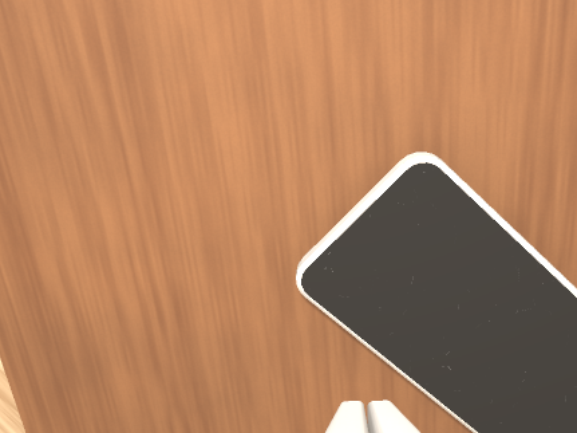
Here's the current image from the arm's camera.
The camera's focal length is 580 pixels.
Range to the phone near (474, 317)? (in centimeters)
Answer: The camera is separated from the phone near (474, 317) by 22 cm.
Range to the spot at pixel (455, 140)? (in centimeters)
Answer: The camera is separated from the spot at pixel (455, 140) by 21 cm.
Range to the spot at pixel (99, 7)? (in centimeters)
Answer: The camera is separated from the spot at pixel (99, 7) by 20 cm.
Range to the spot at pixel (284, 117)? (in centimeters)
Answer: The camera is separated from the spot at pixel (284, 117) by 21 cm.
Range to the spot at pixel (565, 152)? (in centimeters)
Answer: The camera is separated from the spot at pixel (565, 152) by 21 cm.
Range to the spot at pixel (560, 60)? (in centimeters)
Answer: The camera is separated from the spot at pixel (560, 60) by 20 cm.
